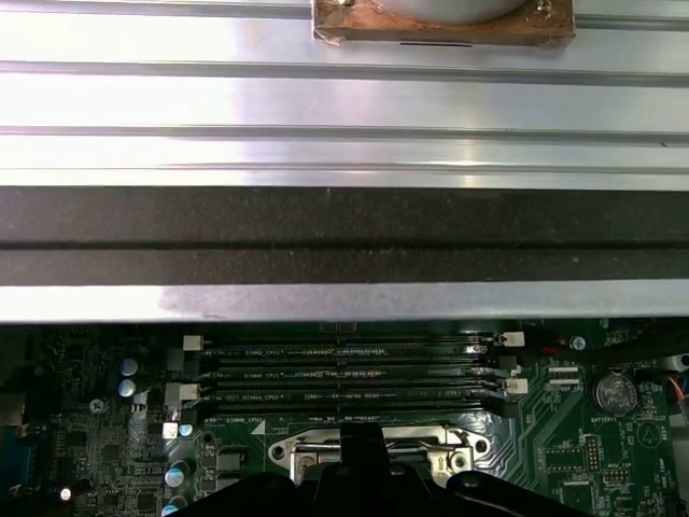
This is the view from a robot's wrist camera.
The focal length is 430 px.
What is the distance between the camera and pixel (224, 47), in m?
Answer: 0.250 metres
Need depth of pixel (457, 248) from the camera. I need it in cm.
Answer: 6.0 centimetres
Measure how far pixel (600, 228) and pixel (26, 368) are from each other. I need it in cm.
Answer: 22.3 centimetres
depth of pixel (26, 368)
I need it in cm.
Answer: 18.6 centimetres
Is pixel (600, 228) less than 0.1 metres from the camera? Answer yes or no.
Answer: yes
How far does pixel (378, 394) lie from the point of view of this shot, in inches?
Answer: 7.8 inches
